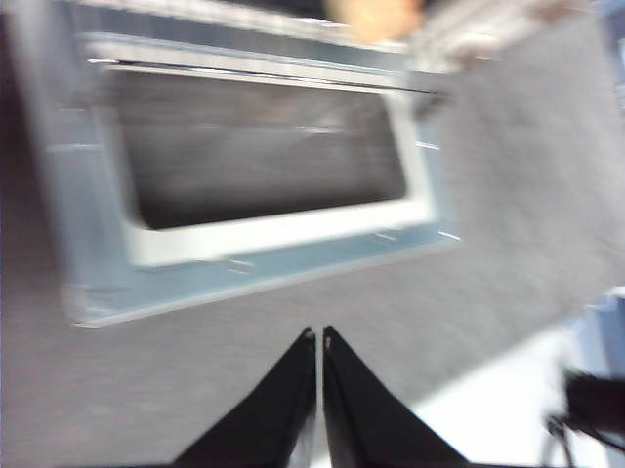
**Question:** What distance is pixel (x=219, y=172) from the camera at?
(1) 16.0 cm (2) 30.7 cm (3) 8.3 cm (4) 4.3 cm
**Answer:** 2

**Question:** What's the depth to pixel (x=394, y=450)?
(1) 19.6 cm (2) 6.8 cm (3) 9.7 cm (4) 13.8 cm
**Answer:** 2

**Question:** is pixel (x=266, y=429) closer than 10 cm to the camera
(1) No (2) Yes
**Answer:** 2

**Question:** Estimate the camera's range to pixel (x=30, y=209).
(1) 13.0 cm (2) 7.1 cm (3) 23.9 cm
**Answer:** 3

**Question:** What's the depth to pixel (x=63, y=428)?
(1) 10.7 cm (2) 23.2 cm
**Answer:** 2

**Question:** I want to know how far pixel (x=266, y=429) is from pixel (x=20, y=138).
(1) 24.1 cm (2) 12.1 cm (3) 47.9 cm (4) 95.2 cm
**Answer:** 1

